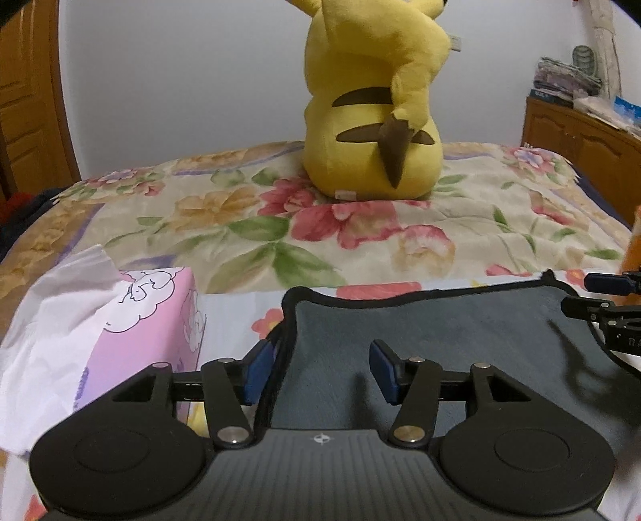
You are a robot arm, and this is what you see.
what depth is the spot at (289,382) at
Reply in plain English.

Relative to the camera, the spot at (289,382) sits at a depth of 7in.

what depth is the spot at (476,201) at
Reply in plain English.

Relative to the camera, the spot at (476,201) sits at a depth of 17in.

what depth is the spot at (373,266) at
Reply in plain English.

Relative to the camera, the spot at (373,266) sits at a depth of 13in.

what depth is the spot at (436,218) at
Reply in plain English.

Relative to the camera, the spot at (436,218) sits at a depth of 16in.

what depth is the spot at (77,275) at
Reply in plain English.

Relative to the camera, the spot at (77,275) sits at a depth of 5in.

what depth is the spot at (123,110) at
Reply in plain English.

Relative to the camera, the spot at (123,110) sits at a depth of 41in.

